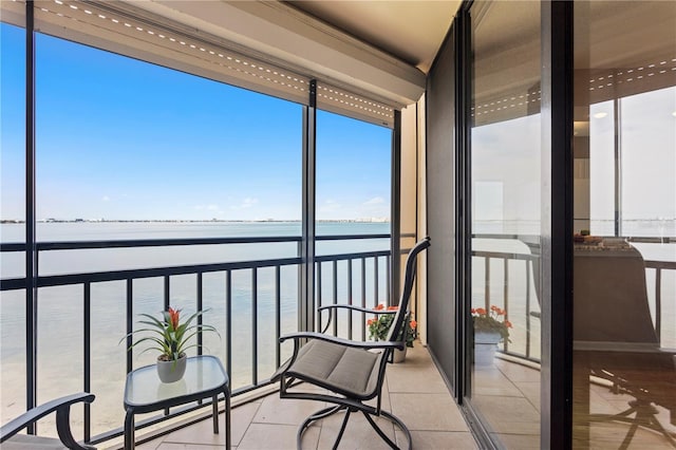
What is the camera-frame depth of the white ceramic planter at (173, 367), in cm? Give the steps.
Edges: (156, 369), (186, 369)
True span across the line of sight ≈ 14.8 cm
Apparent span = 186 - 156 = 30 px
Focal length ≈ 290 px
Distance from the camera = focal length * true span / apparent span = 290 * 14.8 / 30 = 143.1 cm
